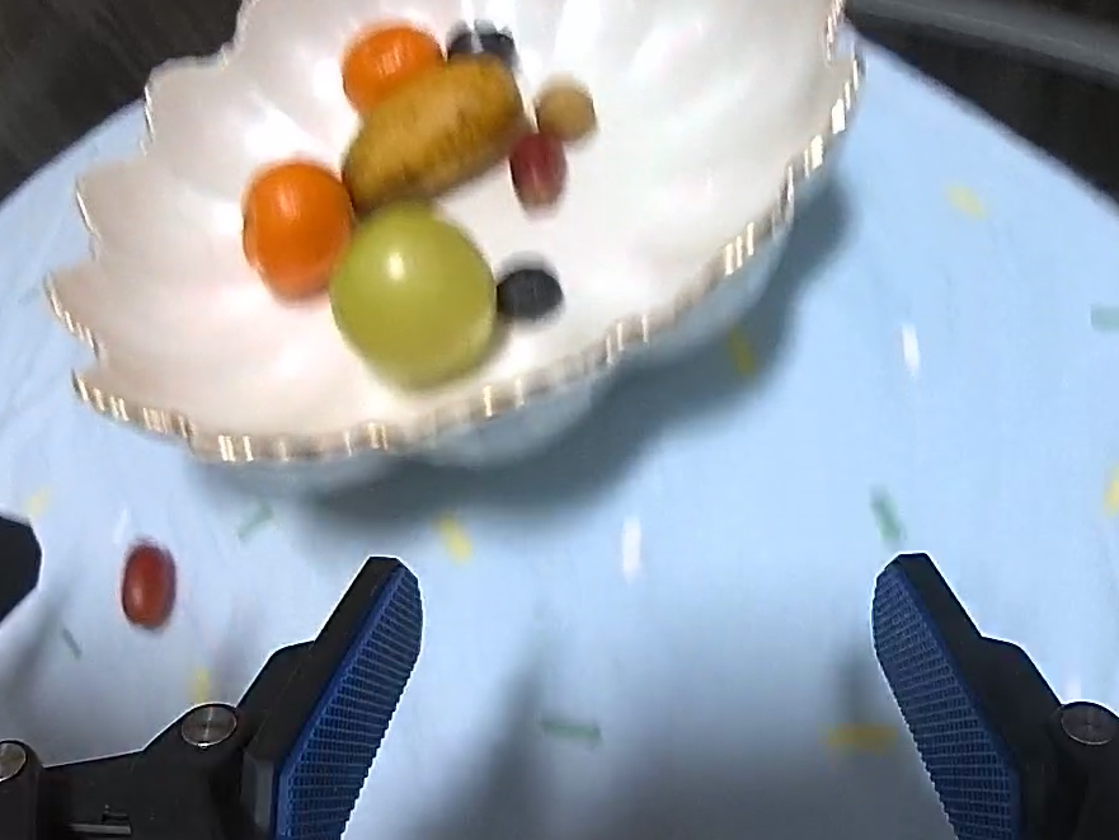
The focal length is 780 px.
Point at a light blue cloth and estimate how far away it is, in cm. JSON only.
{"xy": [1080, 399], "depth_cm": 19.7}
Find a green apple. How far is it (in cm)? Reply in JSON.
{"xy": [415, 294], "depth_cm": 20.5}
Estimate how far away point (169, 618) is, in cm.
20.8
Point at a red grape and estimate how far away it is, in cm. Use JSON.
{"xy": [149, 583], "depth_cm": 20.6}
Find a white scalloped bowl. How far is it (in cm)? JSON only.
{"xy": [699, 56], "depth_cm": 28.4}
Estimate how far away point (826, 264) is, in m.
0.241
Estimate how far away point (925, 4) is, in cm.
42.0
